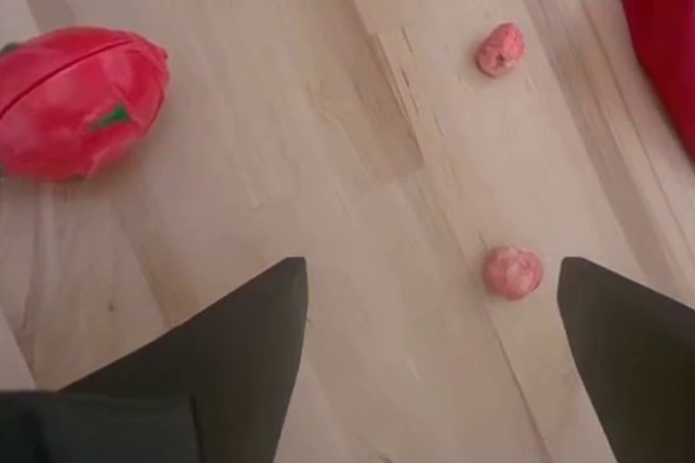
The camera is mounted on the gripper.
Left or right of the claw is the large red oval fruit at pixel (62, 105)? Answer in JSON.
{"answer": "left"}
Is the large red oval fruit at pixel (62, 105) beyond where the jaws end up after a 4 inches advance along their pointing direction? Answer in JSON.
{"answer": false}
